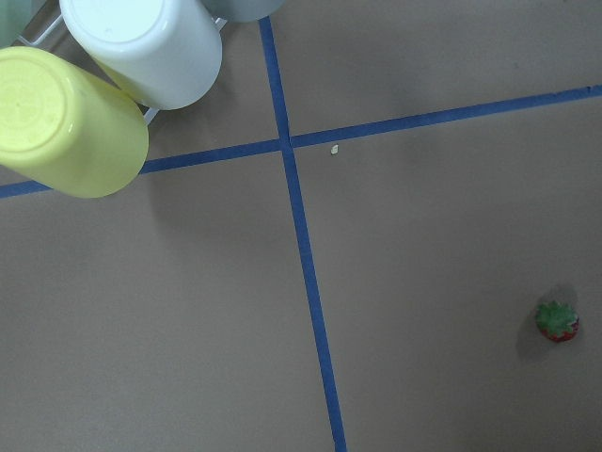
The distance from the camera to the spot at pixel (33, 424) is 353 millimetres.
The distance between the lens and the spot at pixel (109, 298) is 355 millimetres.
The direct distance between the spot at pixel (187, 156) and the spot at pixel (109, 298) works out to 132 millimetres.
From the spot at pixel (280, 358) to the spot at pixel (211, 360) it is 57 millimetres.
The distance between the lens and the spot at pixel (280, 358) is 362 millimetres.
The camera's distance to the spot at pixel (576, 295) comes out to 372 millimetres.
Looking through the camera, the spot at pixel (187, 156) is about 358 millimetres away.
A string stretched from the spot at pixel (568, 137) to the spot at pixel (33, 424) would measure 504 millimetres.
